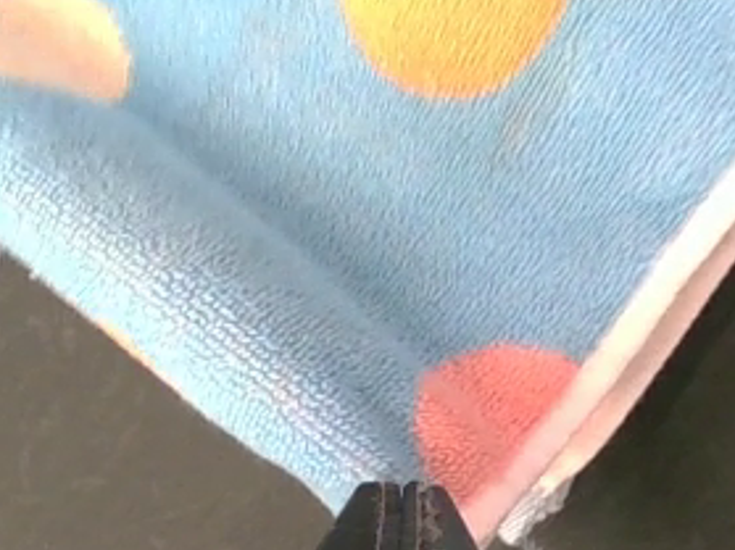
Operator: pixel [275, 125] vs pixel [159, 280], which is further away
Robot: pixel [275, 125]
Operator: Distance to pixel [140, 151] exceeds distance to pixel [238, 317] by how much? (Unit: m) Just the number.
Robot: 0.026
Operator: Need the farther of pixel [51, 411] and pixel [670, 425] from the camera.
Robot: pixel [51, 411]
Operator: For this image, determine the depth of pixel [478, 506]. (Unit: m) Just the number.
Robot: 0.166
